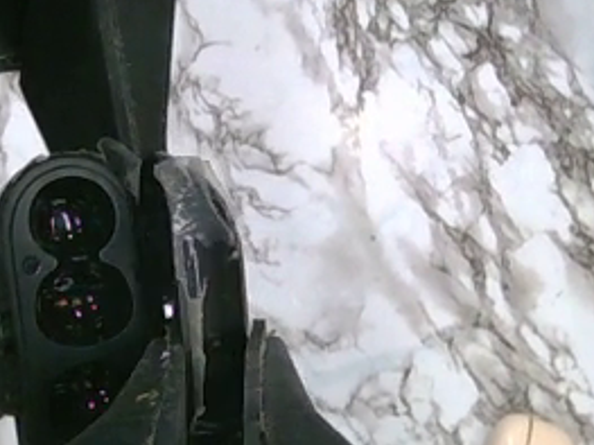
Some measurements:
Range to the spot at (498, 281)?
50.1 centimeters
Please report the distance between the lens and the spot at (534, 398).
47.6 centimeters
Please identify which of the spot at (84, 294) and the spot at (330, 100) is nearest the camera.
the spot at (84, 294)
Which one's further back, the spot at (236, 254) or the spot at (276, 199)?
the spot at (276, 199)
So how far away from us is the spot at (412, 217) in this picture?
50.9 centimeters
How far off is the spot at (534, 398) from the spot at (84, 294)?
37.1 centimeters
